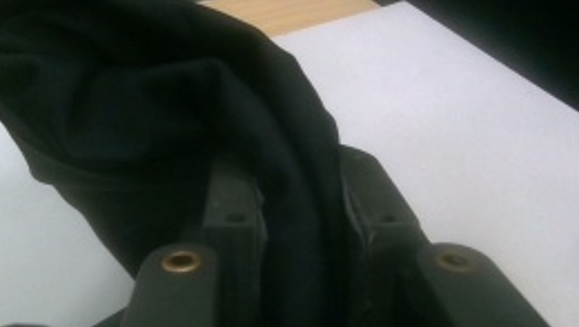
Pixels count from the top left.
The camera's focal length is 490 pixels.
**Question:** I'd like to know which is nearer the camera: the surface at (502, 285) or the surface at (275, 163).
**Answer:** The surface at (502, 285)

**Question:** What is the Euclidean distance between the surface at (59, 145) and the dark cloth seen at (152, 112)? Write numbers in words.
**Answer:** Twenty-three millimetres

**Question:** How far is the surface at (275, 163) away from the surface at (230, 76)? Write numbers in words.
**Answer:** Twenty-two millimetres

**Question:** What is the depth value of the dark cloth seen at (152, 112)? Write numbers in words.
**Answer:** One hundred nine millimetres

